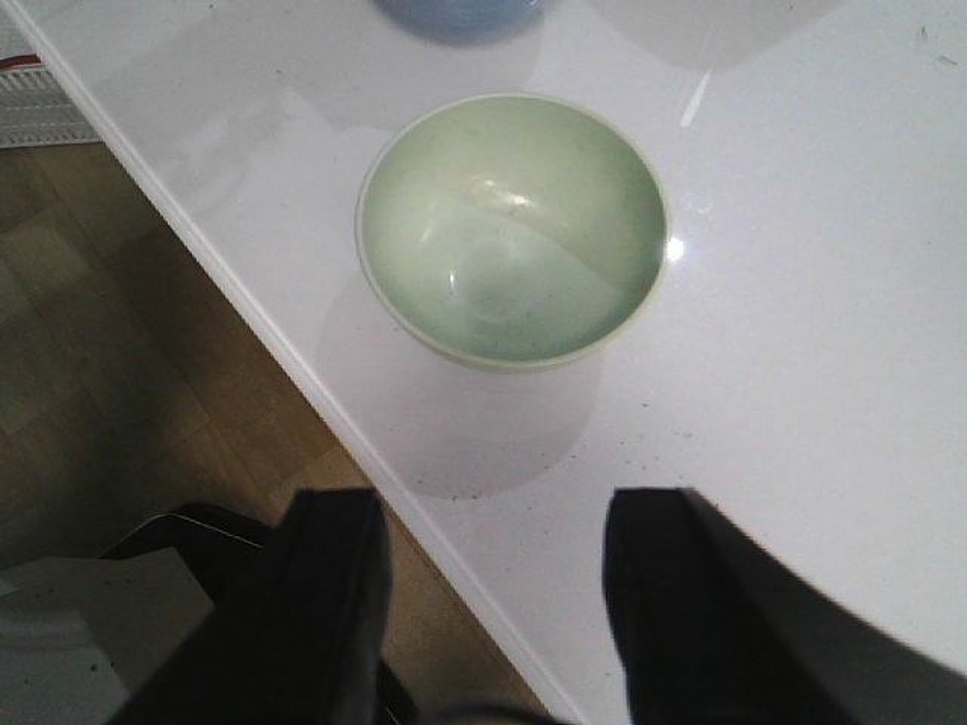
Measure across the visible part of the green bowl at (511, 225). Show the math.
Actual size ≈ 12.6 cm
Edges: (402, 132), (619, 327)
Apparent size = sqrt((619 - 402)^2 + (327 - 132)^2) = 292 px
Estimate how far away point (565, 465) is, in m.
0.348
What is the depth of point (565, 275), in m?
0.365
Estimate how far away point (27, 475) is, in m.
1.211
